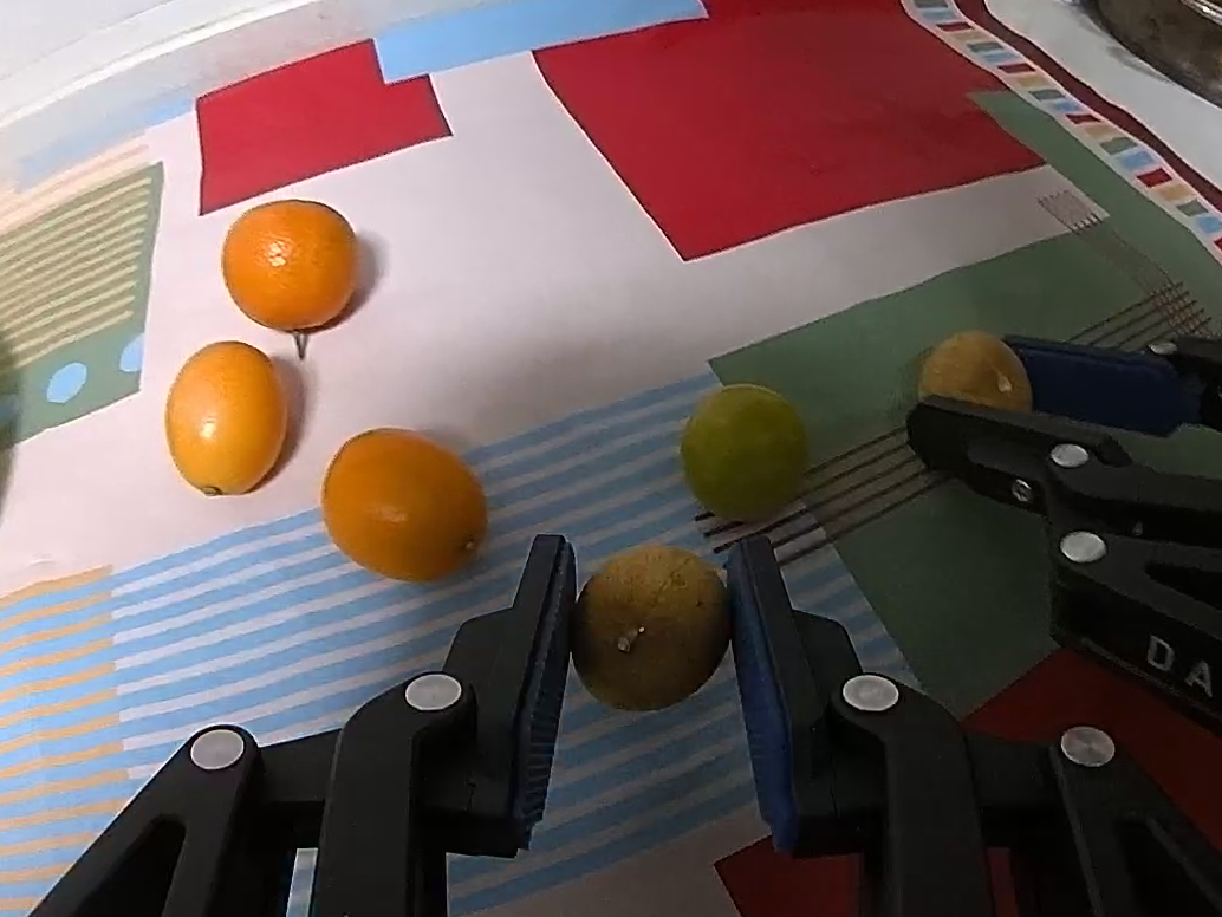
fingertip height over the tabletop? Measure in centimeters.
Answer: 1.9 cm
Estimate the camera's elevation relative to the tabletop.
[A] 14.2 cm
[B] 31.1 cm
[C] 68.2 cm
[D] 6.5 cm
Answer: [A]
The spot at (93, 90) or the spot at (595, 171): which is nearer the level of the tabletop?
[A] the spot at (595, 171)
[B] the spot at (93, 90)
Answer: [A]
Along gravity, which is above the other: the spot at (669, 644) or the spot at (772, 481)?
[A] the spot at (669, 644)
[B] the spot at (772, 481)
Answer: [A]
